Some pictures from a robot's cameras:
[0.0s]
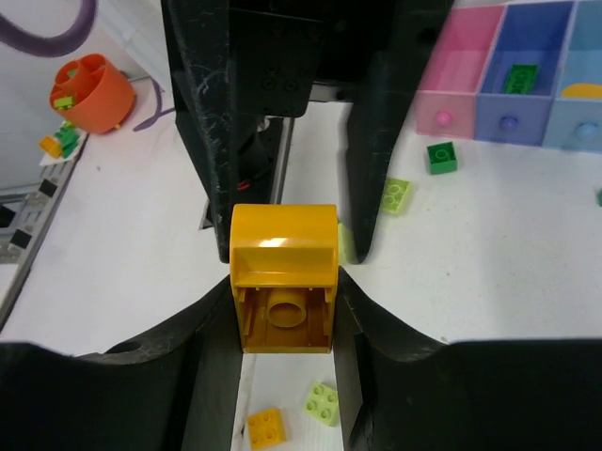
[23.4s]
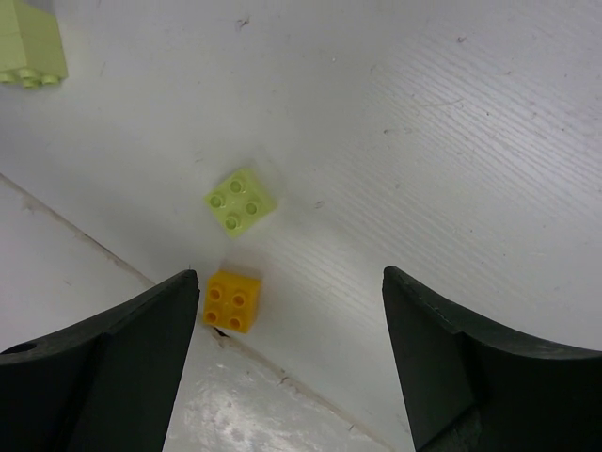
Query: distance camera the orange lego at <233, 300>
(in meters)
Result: 0.234 m
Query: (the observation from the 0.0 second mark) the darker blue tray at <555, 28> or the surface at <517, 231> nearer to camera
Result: The surface at <517, 231>
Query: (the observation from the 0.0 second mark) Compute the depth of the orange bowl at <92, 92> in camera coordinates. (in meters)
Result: 0.711 m
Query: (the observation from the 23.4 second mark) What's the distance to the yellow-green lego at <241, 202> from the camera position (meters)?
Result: 0.225 m
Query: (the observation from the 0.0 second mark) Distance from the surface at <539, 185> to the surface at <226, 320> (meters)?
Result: 0.433 m
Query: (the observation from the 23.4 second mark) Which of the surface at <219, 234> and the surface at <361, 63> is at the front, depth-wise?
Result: The surface at <361, 63>
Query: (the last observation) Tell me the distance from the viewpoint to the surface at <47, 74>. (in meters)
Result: 0.235 m
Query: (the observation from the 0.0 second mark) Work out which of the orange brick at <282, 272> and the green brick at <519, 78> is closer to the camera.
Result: The orange brick
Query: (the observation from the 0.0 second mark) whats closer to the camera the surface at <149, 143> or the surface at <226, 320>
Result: The surface at <226, 320>
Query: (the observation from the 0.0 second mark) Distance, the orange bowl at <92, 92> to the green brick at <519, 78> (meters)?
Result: 0.730 m
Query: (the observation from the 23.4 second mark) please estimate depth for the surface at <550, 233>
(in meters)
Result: 0.216 m
